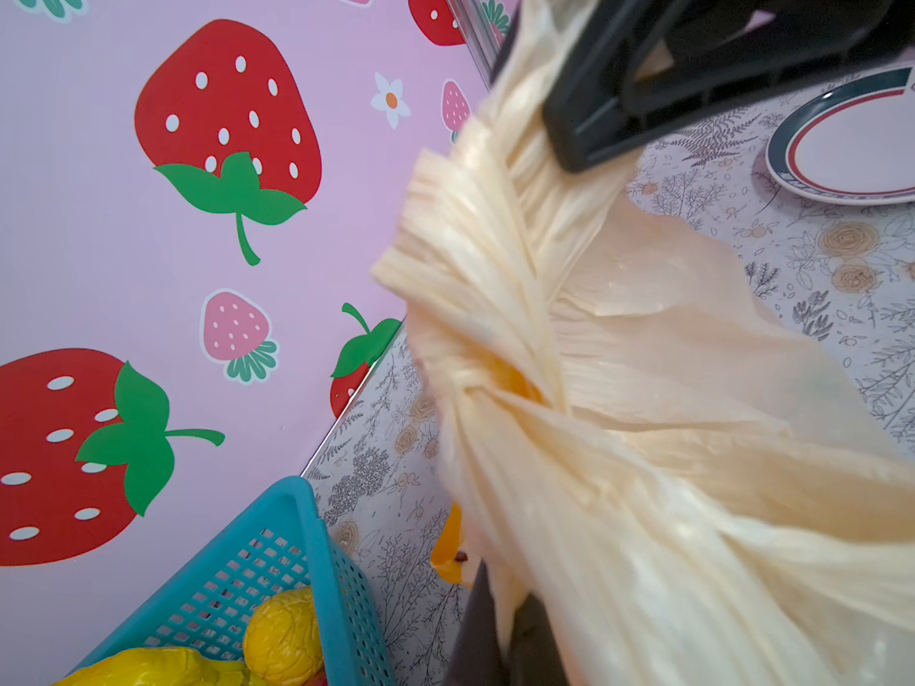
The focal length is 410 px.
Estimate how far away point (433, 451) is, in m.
0.409
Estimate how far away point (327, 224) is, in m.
0.512
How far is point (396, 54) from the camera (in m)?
0.568
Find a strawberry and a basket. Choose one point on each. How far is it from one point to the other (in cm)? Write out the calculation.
Strawberry: pixel (223, 118), depth ≈ 42.1 cm
Basket: pixel (272, 554), depth ≈ 32.7 cm
Offset in the image plane ≈ 38.4 cm
Depth offset = 42.1 - 32.7 = 9.4 cm
Straight-line distance = sqrt(offset in the image plane^2 + depth offset^2) = sqrt(38.4^2 + 9.4^2) = 39.5 cm
